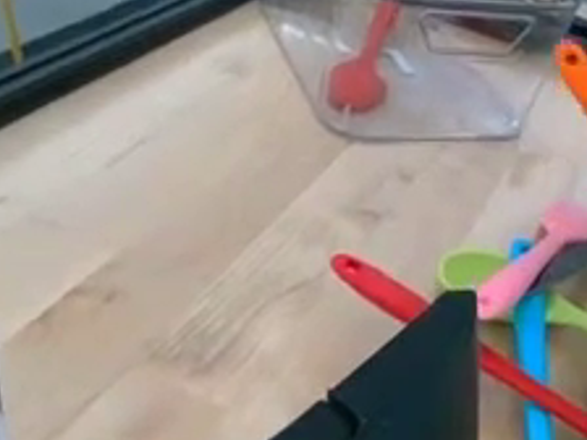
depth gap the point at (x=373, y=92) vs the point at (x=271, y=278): 13.9 cm
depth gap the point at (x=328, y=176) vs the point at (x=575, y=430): 14.4 cm
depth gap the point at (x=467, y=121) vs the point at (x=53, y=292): 15.4 cm
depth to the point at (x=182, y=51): 60.9 cm
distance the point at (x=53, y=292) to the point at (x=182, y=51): 25.3 cm
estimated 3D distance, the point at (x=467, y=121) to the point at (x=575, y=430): 25.3 cm
